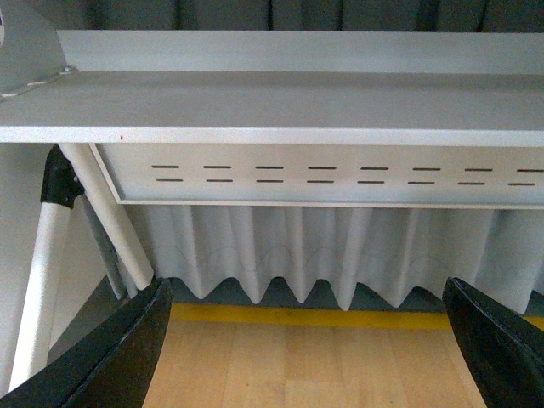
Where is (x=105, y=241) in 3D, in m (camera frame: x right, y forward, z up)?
(-0.343, 0.699, -0.068)

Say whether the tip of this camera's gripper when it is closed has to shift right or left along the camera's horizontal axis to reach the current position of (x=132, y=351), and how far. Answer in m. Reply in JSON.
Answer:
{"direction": "left", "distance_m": 0.041}

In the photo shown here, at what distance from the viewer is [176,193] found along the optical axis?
0.582m

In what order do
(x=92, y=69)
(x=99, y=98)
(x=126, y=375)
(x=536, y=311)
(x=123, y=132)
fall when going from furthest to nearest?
(x=536, y=311) > (x=92, y=69) > (x=99, y=98) > (x=123, y=132) > (x=126, y=375)

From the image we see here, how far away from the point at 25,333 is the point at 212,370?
0.371m

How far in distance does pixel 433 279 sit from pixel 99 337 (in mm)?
788

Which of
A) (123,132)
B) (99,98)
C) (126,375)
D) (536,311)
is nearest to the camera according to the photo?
(126,375)

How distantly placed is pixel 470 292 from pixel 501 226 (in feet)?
2.337

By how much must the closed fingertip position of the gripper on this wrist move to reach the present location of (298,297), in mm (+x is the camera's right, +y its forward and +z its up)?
(52, 666, -178)

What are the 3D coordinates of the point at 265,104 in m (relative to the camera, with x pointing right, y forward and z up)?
(-0.008, 0.421, 0.130)

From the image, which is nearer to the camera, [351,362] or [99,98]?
[99,98]

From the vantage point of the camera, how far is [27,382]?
0.207 feet

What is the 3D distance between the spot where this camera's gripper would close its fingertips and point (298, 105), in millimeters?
348

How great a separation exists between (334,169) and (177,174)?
0.256m

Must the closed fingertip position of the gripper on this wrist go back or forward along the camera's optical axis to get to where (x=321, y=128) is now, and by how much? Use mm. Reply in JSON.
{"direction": "forward", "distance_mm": 251}

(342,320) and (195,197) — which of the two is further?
(342,320)

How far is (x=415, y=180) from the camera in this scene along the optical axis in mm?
556

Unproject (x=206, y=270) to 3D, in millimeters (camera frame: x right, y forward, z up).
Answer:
(-151, 781, -142)

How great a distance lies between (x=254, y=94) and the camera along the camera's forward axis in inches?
17.74

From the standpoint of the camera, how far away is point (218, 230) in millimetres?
756

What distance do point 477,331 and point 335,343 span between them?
2.392 feet

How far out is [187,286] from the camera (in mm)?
788

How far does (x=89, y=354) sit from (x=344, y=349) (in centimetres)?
75.5

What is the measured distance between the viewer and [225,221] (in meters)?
0.743

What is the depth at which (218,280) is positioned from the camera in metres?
0.804

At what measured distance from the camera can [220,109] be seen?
0.405m
